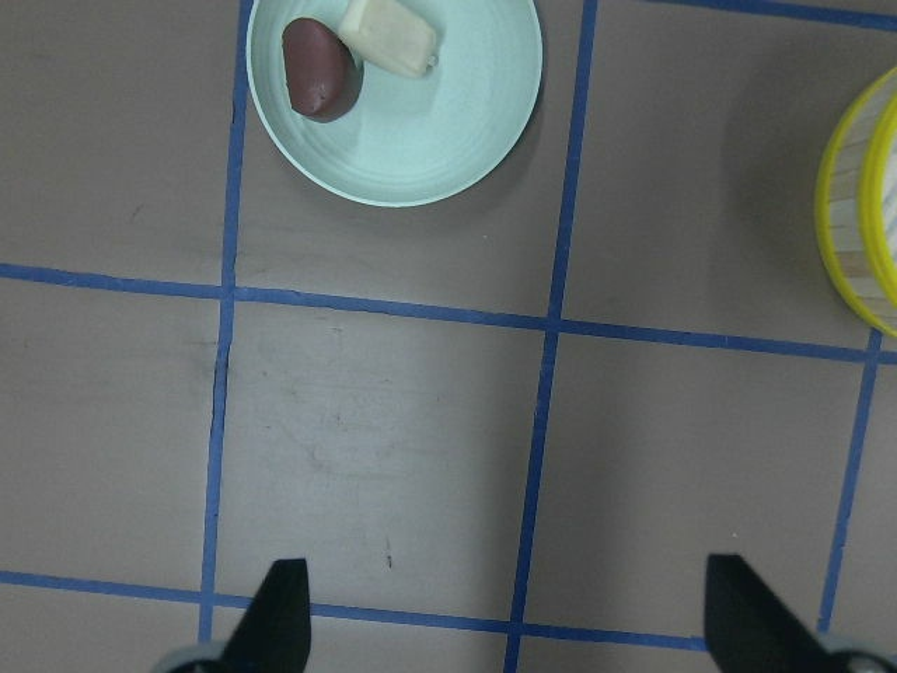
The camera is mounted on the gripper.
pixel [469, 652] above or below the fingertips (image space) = below
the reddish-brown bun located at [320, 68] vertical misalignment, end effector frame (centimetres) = up 20.5
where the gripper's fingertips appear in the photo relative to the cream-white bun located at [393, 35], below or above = below
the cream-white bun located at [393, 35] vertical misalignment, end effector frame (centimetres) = up 22.7
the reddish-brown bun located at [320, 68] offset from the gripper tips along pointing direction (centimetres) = 28.4
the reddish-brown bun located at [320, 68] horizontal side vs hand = left
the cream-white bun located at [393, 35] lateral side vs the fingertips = left
